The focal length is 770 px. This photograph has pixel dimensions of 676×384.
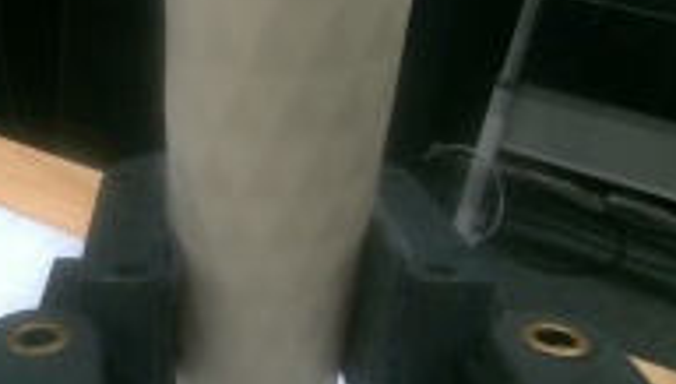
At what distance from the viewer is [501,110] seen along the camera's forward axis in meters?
1.58

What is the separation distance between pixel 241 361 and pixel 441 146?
167.7cm

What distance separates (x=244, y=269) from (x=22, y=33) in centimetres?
150.1

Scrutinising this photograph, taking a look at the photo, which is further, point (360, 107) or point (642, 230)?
point (642, 230)

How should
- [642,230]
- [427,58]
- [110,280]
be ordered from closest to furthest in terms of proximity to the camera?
[110,280] < [427,58] < [642,230]

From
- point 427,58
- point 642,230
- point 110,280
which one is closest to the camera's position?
point 110,280

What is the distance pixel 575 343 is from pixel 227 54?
42 millimetres

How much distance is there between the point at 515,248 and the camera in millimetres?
1777

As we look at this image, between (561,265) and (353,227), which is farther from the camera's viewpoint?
(561,265)

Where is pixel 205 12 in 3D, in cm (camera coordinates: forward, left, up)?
(6.9, 1.2, 1.6)

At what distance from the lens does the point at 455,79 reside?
1671 millimetres

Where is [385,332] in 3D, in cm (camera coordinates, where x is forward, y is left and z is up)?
(8.2, -0.5, -1.5)

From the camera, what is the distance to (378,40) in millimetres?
73

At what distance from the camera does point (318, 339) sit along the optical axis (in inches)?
3.55

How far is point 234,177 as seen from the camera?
0.08 meters

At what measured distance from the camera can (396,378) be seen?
0.08 metres

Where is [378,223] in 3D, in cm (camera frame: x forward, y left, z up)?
(8.8, -0.4, -0.4)

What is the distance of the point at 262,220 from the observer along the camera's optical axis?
7.8 cm

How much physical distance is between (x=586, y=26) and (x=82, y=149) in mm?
994

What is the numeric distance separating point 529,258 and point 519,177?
0.694ft

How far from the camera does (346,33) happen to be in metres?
0.07

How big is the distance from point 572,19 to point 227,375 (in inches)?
61.20

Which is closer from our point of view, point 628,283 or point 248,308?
point 248,308
